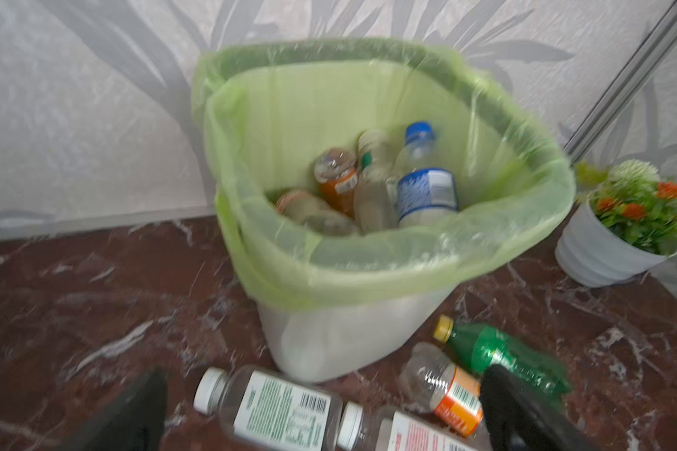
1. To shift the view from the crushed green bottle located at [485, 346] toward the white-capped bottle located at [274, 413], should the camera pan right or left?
left
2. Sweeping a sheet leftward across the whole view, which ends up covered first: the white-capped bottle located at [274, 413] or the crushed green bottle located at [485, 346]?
the crushed green bottle
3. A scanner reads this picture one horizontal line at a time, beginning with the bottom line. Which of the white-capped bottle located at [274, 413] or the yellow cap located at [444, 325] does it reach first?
the white-capped bottle
